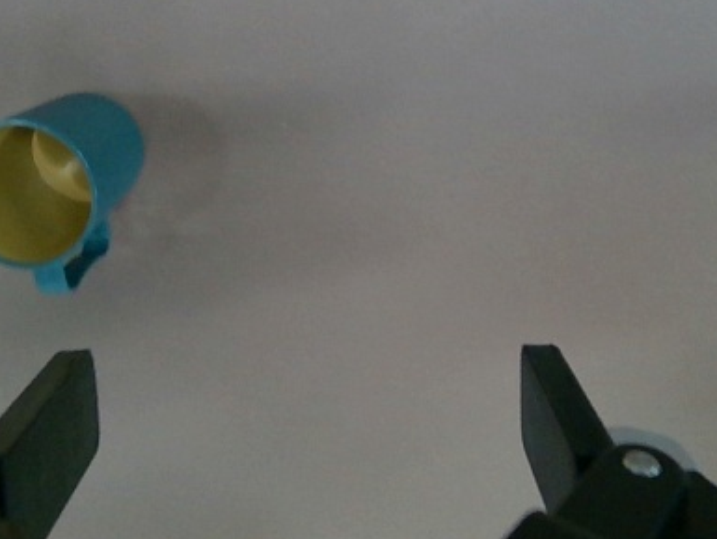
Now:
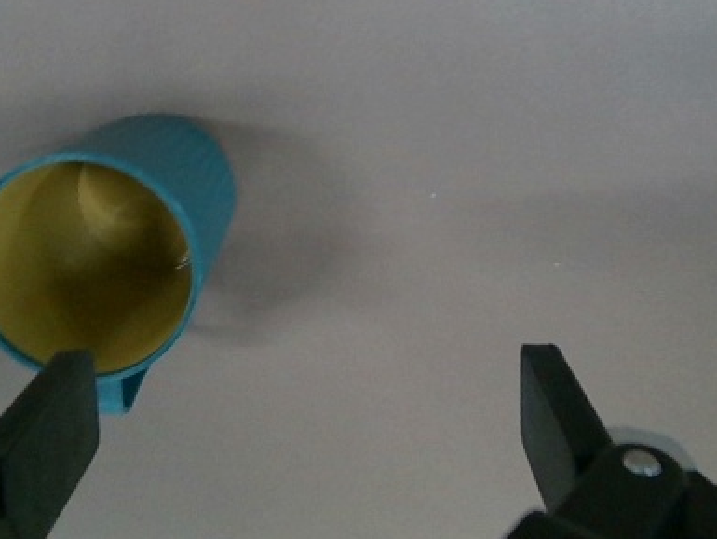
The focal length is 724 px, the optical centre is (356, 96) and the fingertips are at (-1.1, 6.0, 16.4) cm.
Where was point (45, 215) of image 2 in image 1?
[6, 164]
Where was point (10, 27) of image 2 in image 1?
out of view
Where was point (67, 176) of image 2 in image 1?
[21, 137]
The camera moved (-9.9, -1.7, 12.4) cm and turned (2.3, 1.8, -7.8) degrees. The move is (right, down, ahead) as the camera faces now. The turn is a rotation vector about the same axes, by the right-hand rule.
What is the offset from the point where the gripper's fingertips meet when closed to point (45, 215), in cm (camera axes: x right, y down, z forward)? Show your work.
In image 1: (6, 164)
Lens distortion: small
Without the rotation = (6, 164) rotated by (-2.3, -1.8, 7.8) degrees = (-32, 144)
Parallax in x = -32 - 45 = -77 px
Pixels from centre = -32 - 356 = -388 px
Depth = (focal length * move right - pixels from centre * move ahead) / parallax = (724 * (-9.9) - (-388) * 12.4) / (-77) = (-7167.6 - (-4811.2)) / (-77) = -2356.4 / (-77) = 30.6 cm
Right of the camera ~ -13.3 cm
Down from the camera ~ 5.1 cm
From the fingertips = (right, down, depth) - fingertips = (-13.3, 5.1, 30.6) - (-1.1, 6.0, 16.4) = (-12.2, -0.9, 14.2) cm
Between the fingers? no
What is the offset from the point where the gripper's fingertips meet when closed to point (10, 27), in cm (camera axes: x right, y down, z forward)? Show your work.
In image 1: out of view, so can't triangulate
Depth by eye ~ 31.9 cm
Right of the camera ~ -15.4 cm
Down from the camera ~ -3.1 cm
From the fingertips = (right, down, depth) - fingertips = (-15.4, -3.1, 31.9) - (-1.1, 6.0, 16.4) = (-14.3, -9.1, 15.5) cm
Between the fingers? no
